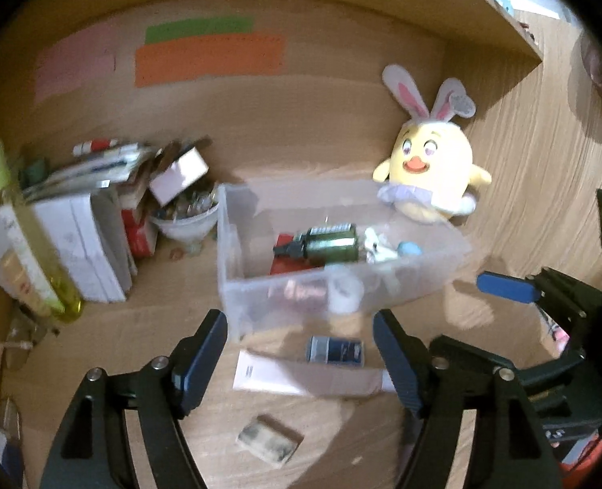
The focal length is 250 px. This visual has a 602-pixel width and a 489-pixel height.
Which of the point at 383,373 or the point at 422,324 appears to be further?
the point at 422,324

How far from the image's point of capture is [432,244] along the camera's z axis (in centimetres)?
28.7

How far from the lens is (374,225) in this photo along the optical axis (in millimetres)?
374

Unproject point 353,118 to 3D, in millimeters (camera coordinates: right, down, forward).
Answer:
(87, -210, 370)

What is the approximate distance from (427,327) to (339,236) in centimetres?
13.8

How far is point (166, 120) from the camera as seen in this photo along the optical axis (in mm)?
272

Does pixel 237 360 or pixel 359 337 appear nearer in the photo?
pixel 237 360

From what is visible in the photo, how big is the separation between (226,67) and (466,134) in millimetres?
413

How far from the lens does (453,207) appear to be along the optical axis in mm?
305

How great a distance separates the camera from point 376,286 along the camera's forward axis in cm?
21.8

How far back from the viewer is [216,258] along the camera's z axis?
11.62 inches

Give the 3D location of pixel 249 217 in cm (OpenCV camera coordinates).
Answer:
(-6.6, -3.4, 31.2)

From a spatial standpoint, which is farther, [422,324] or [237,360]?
[422,324]

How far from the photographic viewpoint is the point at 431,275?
9.35 inches

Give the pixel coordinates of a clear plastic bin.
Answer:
[236,271]

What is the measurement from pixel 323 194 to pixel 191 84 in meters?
0.239

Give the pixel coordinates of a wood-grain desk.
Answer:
(514, 215)

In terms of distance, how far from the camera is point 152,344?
0.193 metres

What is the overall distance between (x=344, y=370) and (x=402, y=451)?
90 mm
